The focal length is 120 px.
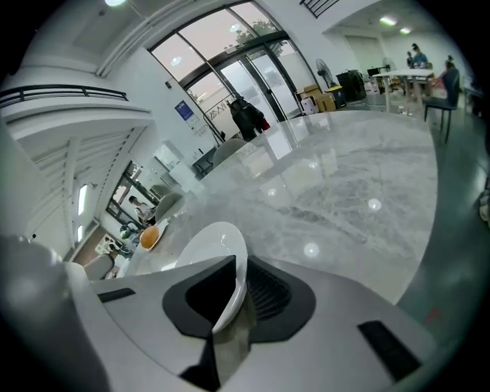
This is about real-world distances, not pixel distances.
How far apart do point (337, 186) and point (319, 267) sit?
0.103m

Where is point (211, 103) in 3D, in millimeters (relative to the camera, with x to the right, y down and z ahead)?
(-829, -2429, 2493)

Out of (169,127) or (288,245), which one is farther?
(169,127)

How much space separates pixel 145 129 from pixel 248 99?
2.846 meters

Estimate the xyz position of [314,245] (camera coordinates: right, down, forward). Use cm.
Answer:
(6.9, 4.8, 9.9)

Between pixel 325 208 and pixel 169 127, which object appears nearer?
pixel 325 208

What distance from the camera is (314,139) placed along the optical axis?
0.236 meters

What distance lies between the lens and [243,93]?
2522 millimetres

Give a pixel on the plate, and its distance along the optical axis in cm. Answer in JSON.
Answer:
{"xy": [214, 246], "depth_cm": 14.9}

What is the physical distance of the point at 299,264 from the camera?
95mm

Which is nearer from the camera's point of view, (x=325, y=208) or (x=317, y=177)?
(x=325, y=208)

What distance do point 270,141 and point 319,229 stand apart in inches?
14.56

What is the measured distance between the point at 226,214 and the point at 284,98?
391.5 cm

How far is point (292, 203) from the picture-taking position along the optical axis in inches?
6.04

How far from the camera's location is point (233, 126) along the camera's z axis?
2785mm

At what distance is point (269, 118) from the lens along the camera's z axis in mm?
2946

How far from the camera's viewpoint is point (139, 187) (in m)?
3.131

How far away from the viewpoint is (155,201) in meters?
3.322
